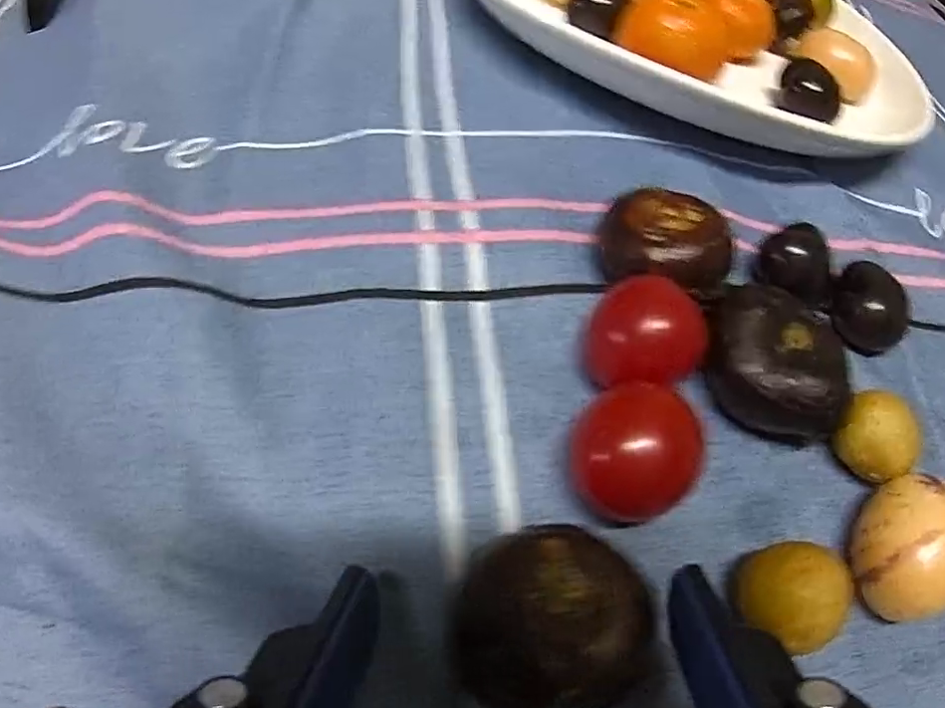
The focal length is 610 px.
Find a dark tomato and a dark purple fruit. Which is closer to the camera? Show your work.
Dark tomato: at (635, 454), depth ≈ 12.9 cm
Dark purple fruit: at (868, 301), depth ≈ 17.2 cm
Compare the depths: 12.9 < 17.2
Answer: dark tomato
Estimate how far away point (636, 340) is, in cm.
14.5
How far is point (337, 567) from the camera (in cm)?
12.9
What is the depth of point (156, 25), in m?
0.213
